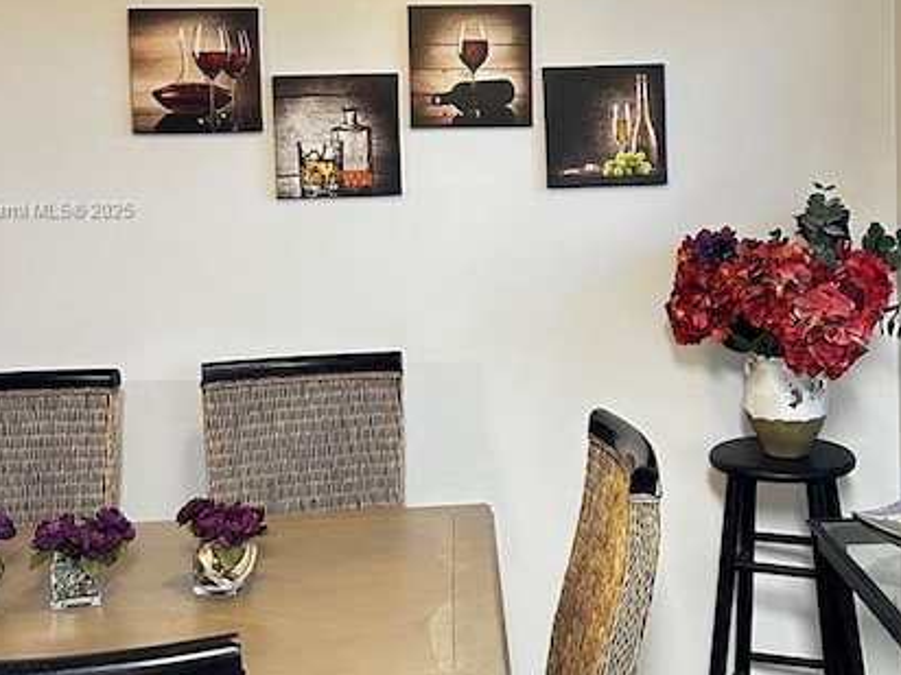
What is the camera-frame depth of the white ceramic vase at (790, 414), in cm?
302.7
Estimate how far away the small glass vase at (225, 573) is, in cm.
233.0
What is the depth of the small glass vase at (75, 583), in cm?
228.3
